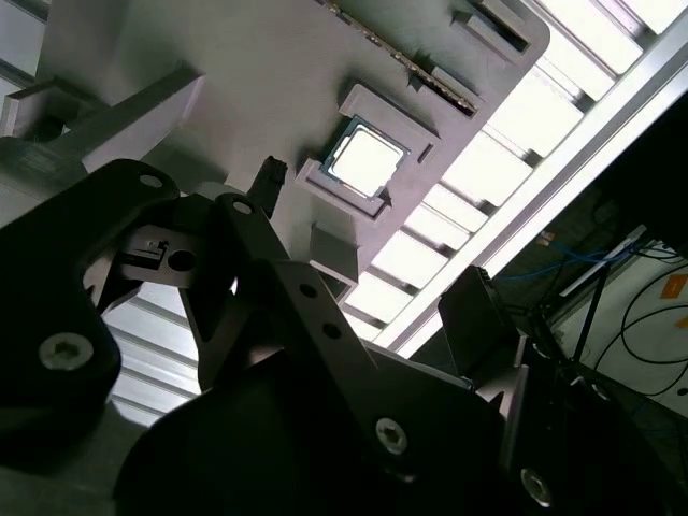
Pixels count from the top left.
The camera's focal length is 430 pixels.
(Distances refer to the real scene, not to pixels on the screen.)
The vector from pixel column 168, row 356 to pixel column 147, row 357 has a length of 0.017 meters.
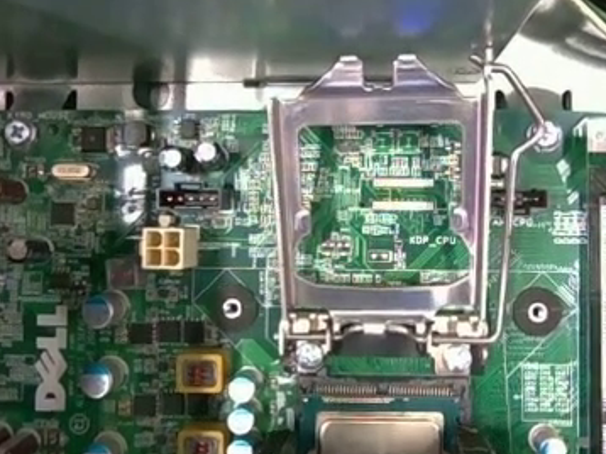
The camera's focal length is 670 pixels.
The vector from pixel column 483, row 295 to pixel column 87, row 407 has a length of 0.103 meters.
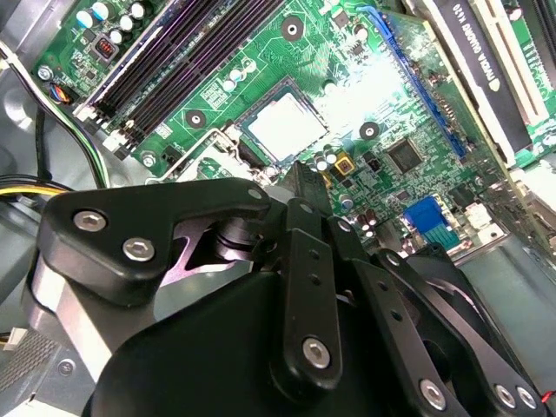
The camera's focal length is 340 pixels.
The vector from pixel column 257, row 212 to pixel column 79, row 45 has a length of 0.154 meters.
